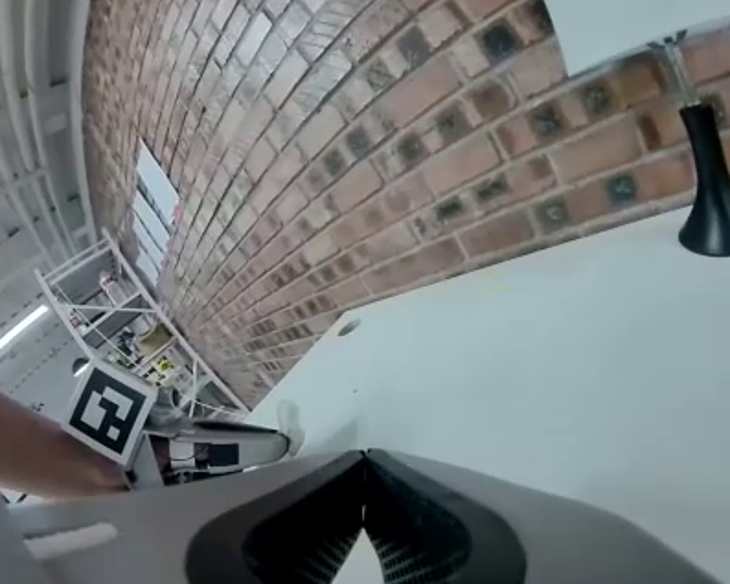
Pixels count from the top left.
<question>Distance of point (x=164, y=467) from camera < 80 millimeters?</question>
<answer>Nope.</answer>
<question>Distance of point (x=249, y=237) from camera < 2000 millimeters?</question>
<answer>Yep.</answer>
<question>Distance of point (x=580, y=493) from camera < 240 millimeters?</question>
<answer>Yep.</answer>
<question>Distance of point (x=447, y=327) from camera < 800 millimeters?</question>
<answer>Yep.</answer>
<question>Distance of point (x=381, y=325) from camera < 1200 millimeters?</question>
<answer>Yep.</answer>
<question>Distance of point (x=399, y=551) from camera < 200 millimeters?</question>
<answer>Yep.</answer>
